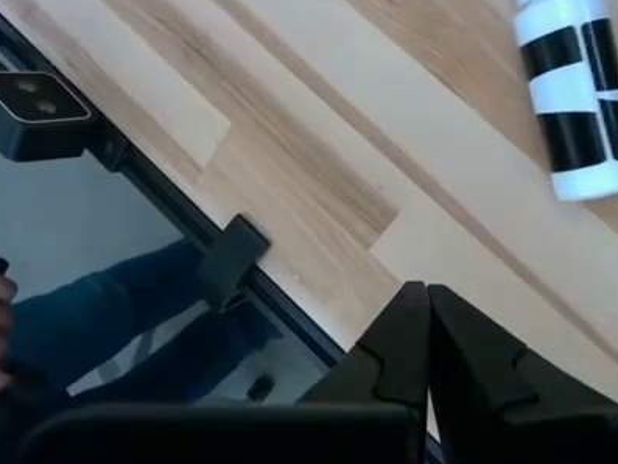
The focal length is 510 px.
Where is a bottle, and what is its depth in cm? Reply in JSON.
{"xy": [564, 33], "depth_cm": 17.9}
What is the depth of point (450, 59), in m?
0.226
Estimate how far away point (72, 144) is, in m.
0.287
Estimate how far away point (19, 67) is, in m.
0.316
